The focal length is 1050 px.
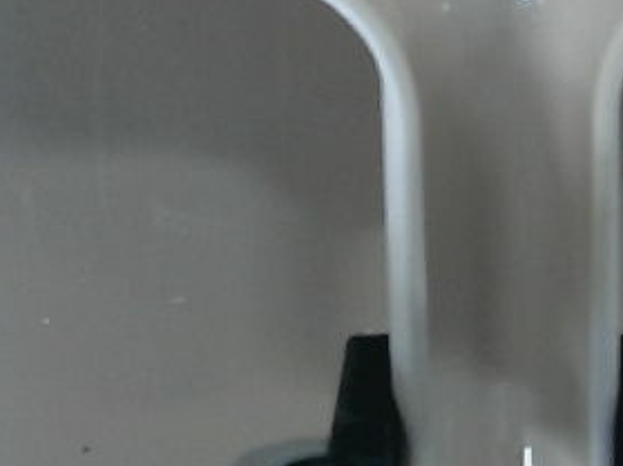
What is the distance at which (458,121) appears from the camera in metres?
0.14

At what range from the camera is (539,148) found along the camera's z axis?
144 millimetres

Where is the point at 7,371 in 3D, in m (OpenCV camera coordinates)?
(-0.063, 0.029, 0.232)

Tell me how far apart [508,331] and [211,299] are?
3.44 inches

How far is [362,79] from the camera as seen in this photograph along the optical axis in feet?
0.66

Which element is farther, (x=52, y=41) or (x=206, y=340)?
(x=206, y=340)

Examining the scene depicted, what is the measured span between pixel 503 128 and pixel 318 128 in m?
0.07

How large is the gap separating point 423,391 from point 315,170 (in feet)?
0.24

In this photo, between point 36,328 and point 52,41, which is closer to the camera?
point 52,41

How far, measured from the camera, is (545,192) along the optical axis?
0.14 metres

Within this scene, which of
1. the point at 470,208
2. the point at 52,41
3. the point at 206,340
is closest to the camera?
the point at 470,208

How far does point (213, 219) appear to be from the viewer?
0.21 meters

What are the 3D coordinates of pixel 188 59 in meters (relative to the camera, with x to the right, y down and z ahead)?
(-0.023, -0.033, 0.201)

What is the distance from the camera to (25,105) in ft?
0.68

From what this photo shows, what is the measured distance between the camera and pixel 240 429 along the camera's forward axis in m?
0.24

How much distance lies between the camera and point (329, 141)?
0.677 feet

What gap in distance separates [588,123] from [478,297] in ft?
0.10

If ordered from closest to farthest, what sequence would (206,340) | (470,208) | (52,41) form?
1. (470,208)
2. (52,41)
3. (206,340)

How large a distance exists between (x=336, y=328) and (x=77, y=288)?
5.4 centimetres

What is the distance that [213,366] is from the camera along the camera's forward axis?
9.05 inches

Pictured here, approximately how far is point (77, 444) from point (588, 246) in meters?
0.14

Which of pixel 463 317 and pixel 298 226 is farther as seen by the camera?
pixel 298 226

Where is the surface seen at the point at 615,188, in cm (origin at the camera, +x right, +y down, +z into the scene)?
(4.3, -0.6, 14.4)
